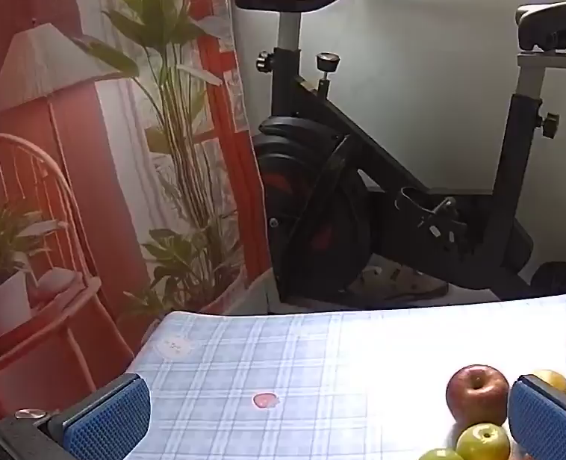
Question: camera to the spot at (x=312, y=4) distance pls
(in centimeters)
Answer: 99.1 cm

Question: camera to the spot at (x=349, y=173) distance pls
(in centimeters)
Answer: 134.8 cm

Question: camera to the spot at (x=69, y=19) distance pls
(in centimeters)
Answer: 89.7 cm

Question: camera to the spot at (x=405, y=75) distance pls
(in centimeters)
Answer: 147.1 cm

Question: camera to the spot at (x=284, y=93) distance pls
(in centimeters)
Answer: 136.0 cm

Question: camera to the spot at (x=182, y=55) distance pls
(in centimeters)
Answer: 113.0 cm

